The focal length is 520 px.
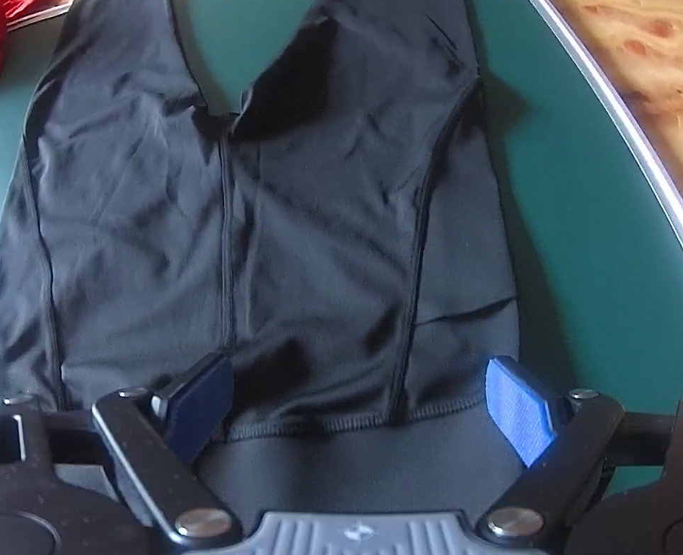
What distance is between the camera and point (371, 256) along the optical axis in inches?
11.26

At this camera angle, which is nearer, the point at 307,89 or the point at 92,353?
the point at 92,353

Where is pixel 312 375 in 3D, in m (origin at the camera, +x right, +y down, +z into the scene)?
(-0.014, 0.047, 0.249)

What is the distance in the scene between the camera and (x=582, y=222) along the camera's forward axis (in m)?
0.29

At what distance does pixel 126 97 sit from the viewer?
0.38m

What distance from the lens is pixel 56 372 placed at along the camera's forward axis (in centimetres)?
25.9

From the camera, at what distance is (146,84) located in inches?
15.25

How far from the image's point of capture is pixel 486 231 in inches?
11.26

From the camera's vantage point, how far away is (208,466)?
0.23m

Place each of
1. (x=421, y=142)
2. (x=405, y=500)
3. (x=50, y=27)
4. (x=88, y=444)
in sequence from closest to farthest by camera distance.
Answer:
(x=88, y=444)
(x=405, y=500)
(x=421, y=142)
(x=50, y=27)

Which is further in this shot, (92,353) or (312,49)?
(312,49)

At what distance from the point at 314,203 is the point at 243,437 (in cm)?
14.4

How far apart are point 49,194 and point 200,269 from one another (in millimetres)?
146

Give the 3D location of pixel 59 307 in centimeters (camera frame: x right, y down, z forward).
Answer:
(-16.7, 2.0, 28.0)

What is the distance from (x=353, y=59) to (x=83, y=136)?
221 mm

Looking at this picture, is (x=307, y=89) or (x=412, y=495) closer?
(x=412, y=495)

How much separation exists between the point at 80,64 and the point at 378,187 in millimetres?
329

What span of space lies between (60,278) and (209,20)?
0.952 feet

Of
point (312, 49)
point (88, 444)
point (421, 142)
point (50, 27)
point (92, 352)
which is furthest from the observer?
point (50, 27)

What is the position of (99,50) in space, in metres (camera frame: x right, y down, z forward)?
(-0.237, -0.215, 0.437)

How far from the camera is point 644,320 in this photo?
0.26 m

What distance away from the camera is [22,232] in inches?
12.40

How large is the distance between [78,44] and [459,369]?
1.531 feet
